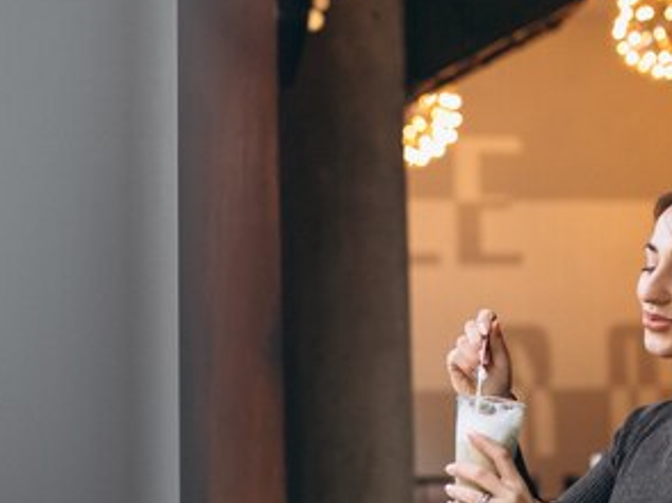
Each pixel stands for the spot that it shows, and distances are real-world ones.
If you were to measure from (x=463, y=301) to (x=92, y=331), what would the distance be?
6.87 m

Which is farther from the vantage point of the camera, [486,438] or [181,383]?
[181,383]

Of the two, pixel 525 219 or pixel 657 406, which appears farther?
pixel 525 219

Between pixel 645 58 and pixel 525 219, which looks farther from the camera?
pixel 525 219

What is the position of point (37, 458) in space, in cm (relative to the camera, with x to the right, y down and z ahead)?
(-48, 33, 215)

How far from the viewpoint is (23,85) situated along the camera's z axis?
2223 mm

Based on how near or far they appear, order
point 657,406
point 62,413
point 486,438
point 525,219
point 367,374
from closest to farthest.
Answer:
point 486,438 < point 657,406 < point 62,413 < point 367,374 < point 525,219

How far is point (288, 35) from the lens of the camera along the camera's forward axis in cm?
286

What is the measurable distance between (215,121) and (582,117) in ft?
23.6

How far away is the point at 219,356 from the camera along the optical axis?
231cm

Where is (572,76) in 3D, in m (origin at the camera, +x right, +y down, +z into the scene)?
(1.61, -1.19, 9.27)

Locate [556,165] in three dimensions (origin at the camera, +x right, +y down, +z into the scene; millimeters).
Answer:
(1490, -583, 9174)

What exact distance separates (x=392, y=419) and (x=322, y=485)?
27cm

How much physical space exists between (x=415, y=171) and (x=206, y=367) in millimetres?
6722

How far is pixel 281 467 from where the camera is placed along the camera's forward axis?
237 centimetres

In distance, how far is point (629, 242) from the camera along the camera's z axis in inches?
364

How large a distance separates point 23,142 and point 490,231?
277 inches

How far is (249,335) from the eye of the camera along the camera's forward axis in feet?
7.69

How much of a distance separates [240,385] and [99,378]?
25cm

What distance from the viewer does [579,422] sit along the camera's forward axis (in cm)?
901

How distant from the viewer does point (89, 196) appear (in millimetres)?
2224

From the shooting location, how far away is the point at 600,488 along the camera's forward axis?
5.70ft

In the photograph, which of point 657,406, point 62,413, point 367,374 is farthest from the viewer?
point 367,374
